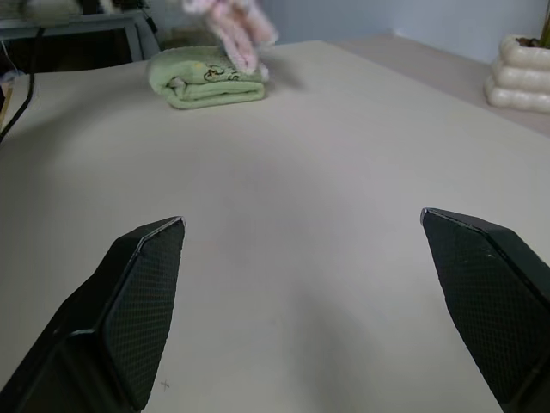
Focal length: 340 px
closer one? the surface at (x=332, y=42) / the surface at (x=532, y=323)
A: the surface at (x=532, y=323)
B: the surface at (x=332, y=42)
A: the surface at (x=532, y=323)
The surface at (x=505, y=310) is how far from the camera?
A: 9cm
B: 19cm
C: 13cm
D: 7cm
D: 7cm
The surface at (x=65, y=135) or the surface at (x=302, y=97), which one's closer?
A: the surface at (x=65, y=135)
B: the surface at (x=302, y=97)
A: the surface at (x=65, y=135)
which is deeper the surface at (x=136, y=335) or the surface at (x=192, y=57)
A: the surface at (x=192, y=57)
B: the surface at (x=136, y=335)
A: the surface at (x=192, y=57)
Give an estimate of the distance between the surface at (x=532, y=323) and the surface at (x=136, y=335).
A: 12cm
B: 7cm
B: 7cm
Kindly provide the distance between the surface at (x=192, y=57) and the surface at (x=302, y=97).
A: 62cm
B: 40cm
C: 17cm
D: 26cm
C: 17cm
